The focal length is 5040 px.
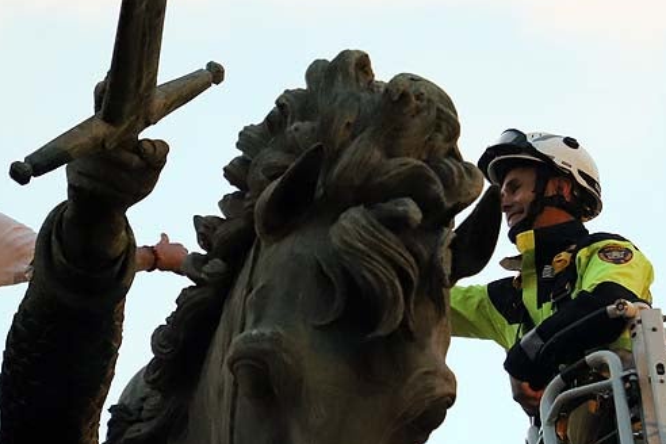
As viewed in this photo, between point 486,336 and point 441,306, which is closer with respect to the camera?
point 441,306

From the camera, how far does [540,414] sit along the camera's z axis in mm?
18478

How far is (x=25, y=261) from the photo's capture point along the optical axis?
16.4 metres

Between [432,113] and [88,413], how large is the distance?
194cm

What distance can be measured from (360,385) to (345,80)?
157cm

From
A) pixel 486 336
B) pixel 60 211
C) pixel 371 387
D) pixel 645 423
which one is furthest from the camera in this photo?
pixel 486 336

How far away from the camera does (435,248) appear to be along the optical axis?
1130 centimetres

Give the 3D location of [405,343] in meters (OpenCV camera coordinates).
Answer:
(0.16, 0.26, 10.95)

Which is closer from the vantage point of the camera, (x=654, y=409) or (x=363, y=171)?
(x=363, y=171)

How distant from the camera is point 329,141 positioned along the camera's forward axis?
38.9 ft

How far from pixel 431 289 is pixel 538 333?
7.69 metres

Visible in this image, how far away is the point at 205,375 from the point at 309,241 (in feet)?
1.89

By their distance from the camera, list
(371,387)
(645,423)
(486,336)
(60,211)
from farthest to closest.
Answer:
(486,336)
(645,423)
(60,211)
(371,387)

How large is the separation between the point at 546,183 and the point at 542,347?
1.91m

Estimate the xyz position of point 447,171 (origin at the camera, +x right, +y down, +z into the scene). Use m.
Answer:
(0.27, -0.12, 11.77)

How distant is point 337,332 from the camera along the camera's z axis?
1098 cm

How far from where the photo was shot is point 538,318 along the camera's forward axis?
20.0m

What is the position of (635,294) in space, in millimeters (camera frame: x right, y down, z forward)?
(1135, 272, 18895)

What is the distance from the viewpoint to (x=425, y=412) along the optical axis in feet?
35.4

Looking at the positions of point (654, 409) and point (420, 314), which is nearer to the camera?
point (420, 314)

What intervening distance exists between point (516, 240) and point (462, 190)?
8.86 meters

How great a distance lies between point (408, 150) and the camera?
38.7 ft

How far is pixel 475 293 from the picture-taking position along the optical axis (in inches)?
818
